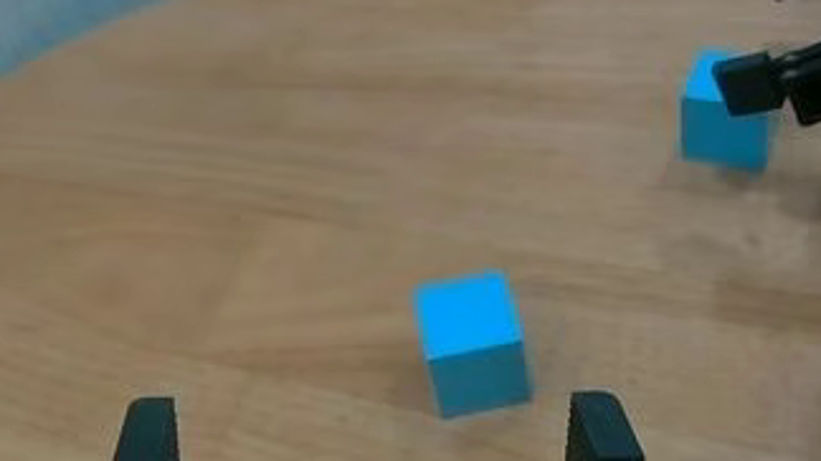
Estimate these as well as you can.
How wide should I open the fingers to get around the light blue block at (470, 330)? In millimeters, please.
Answer: 30 mm
Tell me how far into the scene the light blue block at (470, 330) sits, measured from the camera. In millimeters, please.
Answer: 304 mm
